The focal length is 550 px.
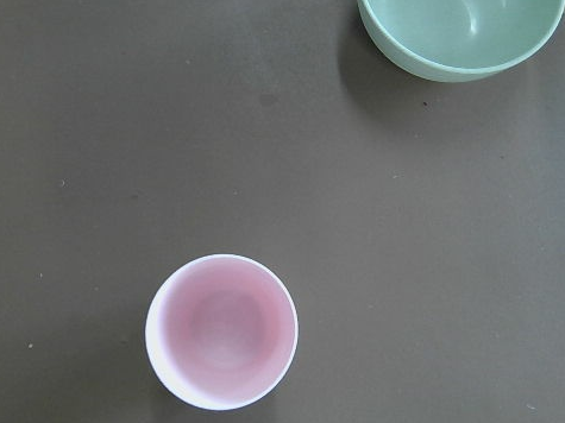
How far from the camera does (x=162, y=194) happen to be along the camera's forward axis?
1.210 feet

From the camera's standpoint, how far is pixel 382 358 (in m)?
0.359

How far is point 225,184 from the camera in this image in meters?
0.373

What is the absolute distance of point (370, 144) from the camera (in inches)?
15.17

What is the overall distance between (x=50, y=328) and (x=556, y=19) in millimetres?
373

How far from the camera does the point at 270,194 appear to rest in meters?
0.374

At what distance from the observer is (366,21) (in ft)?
1.166

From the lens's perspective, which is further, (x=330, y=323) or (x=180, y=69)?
(x=180, y=69)

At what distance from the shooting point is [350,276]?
36.8 centimetres

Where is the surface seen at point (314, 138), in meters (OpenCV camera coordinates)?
(0.022, -0.051, 0.383)

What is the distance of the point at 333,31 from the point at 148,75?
0.445 feet

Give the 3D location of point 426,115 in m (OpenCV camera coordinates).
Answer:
(0.102, -0.068, 0.392)

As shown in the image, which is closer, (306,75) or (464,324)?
(464,324)

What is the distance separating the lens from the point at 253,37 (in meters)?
0.394

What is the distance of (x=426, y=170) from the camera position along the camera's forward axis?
0.385 metres

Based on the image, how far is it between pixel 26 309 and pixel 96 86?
6.18 inches

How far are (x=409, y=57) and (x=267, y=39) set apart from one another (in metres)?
0.108

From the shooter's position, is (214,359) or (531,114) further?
(531,114)

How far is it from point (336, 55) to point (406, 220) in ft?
0.419

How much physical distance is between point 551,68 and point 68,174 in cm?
35.0

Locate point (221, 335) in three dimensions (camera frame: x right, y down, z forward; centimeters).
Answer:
(-3.9, 8.1, 35.3)
